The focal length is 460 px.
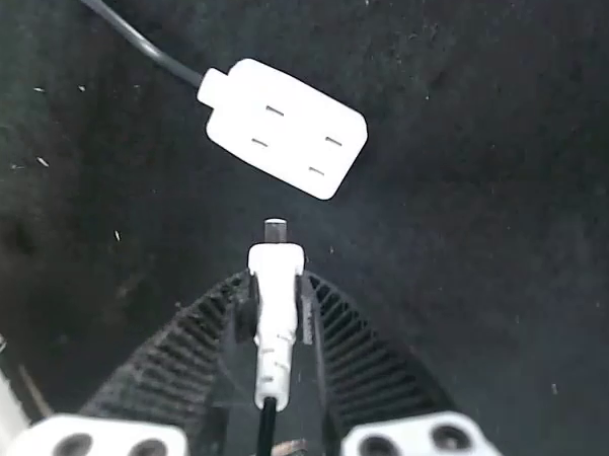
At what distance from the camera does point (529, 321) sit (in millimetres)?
203

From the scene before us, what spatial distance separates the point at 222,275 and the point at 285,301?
87mm

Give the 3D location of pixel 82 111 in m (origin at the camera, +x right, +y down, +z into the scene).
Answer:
(-0.082, -0.043, 0.170)

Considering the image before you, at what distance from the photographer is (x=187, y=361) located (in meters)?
0.09

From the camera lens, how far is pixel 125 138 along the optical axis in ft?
0.57

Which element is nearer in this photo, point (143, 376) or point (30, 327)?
point (143, 376)

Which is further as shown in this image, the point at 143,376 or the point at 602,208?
the point at 602,208

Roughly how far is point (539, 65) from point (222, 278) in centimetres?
14.5

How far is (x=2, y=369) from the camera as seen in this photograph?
0.23m

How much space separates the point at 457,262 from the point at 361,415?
125 millimetres

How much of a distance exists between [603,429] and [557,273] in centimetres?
10.2

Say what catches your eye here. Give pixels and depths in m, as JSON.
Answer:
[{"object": "white outlet socket", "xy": [285, 143], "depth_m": 0.151}, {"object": "white two-prong plug", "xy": [273, 320], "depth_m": 0.115}]

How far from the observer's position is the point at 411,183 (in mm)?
176

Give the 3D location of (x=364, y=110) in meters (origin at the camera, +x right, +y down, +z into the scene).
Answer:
(0.021, -0.042, 0.165)

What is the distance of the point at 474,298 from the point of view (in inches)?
7.84

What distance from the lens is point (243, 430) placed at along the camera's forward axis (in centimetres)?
24.2

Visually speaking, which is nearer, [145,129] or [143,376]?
[143,376]

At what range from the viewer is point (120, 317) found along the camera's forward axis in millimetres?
213
